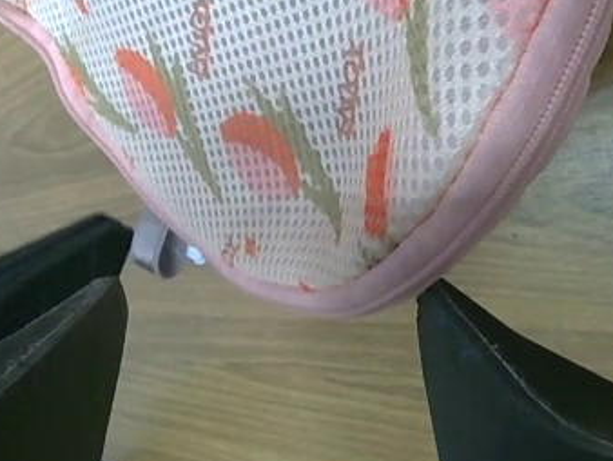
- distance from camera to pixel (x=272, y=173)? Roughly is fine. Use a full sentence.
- In this image, the depth of pixel (x=272, y=173) is roughly 18 cm.
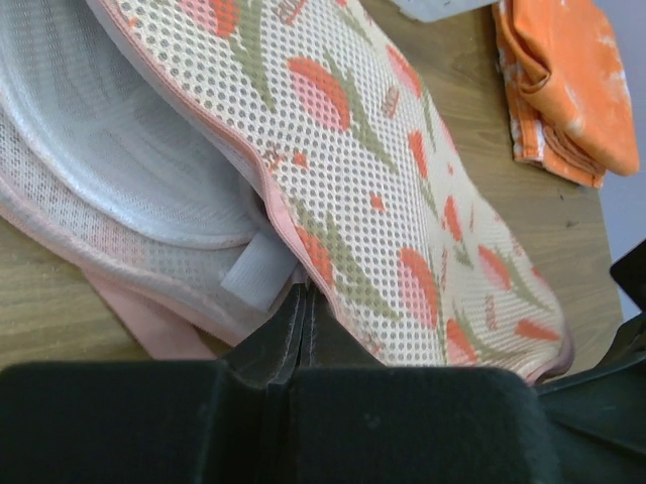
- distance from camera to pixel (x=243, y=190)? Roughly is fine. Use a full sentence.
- In this image, the depth of pixel (x=243, y=190) is roughly 16 cm.
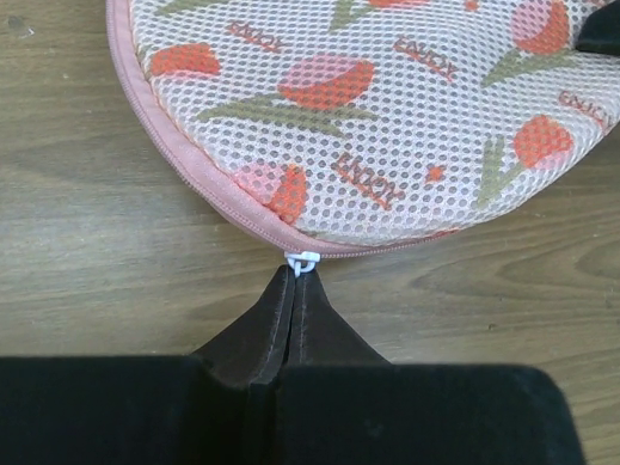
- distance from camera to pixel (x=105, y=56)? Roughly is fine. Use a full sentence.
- In this image, the depth of pixel (x=105, y=56) is roughly 20 cm.
